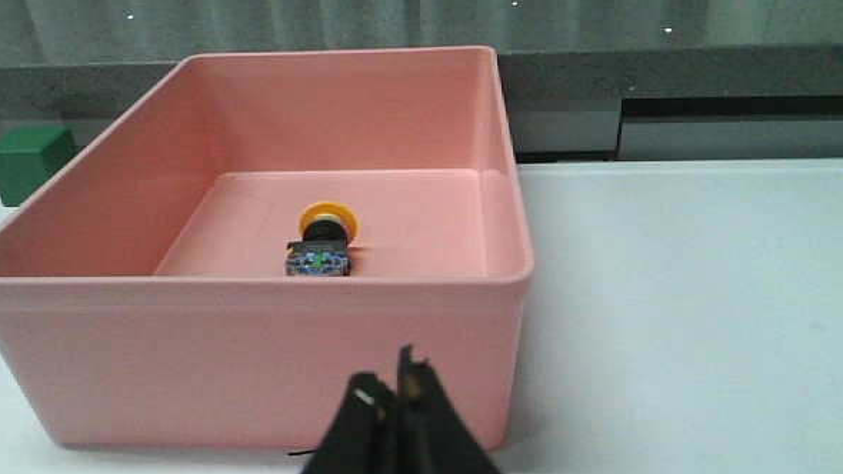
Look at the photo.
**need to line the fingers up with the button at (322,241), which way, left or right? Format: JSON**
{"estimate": "left"}

